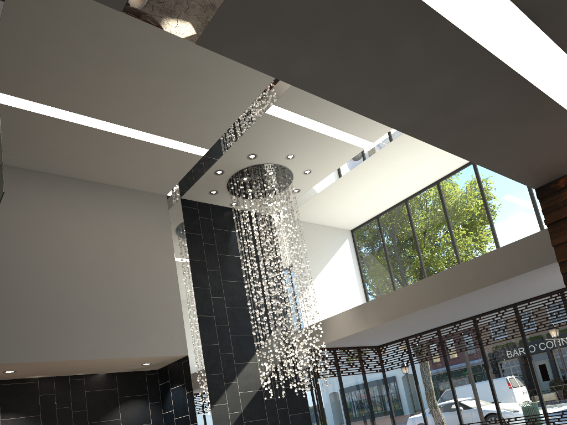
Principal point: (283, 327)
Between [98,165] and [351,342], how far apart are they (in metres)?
6.02

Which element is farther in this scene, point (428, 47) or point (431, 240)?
point (431, 240)

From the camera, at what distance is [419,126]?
2.76 meters

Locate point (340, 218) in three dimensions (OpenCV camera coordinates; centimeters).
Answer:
(139, -265, 1166)

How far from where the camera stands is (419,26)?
6.66ft

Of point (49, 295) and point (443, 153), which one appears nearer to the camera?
point (49, 295)

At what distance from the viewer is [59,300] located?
24.2 ft

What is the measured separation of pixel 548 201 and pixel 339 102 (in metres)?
2.39

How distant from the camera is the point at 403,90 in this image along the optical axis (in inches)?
95.4

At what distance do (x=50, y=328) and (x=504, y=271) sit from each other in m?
6.85

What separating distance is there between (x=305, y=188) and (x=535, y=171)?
663 cm

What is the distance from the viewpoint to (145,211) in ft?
28.7

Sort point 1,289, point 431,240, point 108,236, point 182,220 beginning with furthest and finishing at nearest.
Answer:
point 431,240, point 182,220, point 108,236, point 1,289

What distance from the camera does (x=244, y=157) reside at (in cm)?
836

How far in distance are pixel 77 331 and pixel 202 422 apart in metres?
2.58

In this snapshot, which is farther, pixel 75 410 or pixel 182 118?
pixel 75 410

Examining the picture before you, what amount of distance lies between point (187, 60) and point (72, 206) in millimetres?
3260

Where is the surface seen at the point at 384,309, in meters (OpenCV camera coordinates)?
(1.87, -0.32, 8.82)

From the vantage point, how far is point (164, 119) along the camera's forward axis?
7.03m

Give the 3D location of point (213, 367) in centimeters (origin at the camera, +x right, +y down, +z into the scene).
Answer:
(-129, 74, 877)

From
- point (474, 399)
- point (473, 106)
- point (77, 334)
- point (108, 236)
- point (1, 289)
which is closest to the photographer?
point (473, 106)

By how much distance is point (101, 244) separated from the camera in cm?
804

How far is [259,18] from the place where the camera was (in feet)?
6.07
